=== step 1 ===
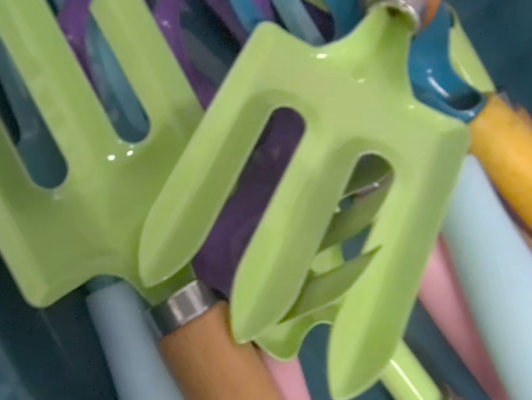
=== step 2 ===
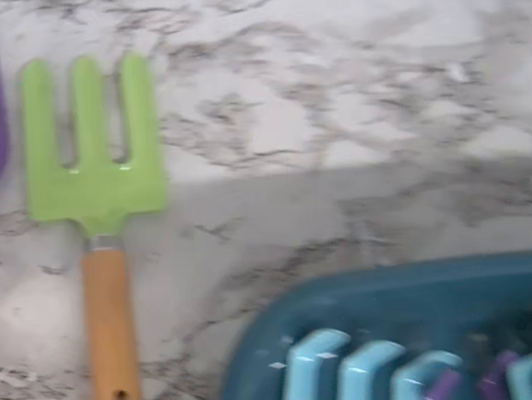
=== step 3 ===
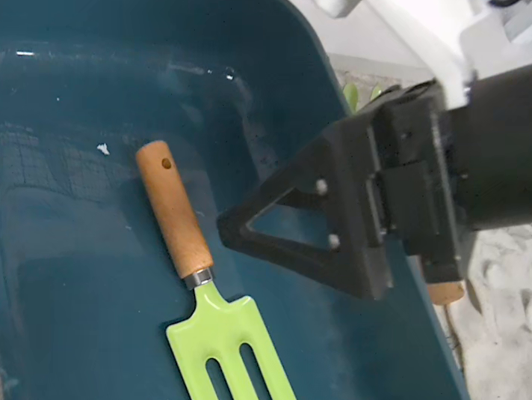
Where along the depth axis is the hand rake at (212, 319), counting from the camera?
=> 30.6 centimeters
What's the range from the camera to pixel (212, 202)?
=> 35.8 centimeters
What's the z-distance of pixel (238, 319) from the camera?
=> 31.7 centimeters
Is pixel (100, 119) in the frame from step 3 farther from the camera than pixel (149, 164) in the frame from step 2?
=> yes
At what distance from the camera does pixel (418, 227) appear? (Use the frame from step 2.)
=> 29.6 centimeters
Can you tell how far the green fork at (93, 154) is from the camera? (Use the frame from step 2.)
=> 25.1 centimeters
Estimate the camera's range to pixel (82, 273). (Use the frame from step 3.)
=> 27.5 centimeters
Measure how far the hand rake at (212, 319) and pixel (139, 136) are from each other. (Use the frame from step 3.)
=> 13.0 centimeters
